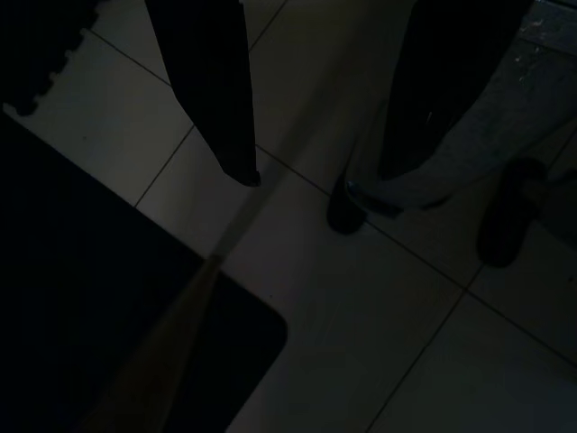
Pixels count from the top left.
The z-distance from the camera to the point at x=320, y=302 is 64 centimetres.
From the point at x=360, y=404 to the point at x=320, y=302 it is 19 centimetres.
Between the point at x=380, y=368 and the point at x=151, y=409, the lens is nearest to the point at x=151, y=409.
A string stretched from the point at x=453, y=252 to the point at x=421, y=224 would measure 7 centimetres.
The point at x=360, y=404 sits 63 centimetres from the camera.
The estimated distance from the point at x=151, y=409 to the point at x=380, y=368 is 47 centimetres.
